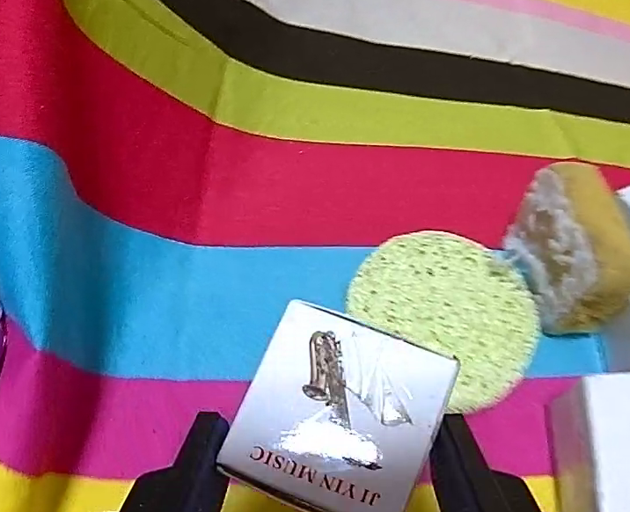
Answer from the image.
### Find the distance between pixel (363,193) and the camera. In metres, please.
0.261 metres, roughly.

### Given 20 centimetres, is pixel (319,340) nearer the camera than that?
Yes

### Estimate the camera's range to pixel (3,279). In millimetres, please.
Maybe 162 millimetres.

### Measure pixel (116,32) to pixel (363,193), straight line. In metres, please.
Around 0.139 metres, point to point.

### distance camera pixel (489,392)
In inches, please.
7.5 inches from the camera.

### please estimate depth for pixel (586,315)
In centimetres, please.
Estimated at 19.9 centimetres.

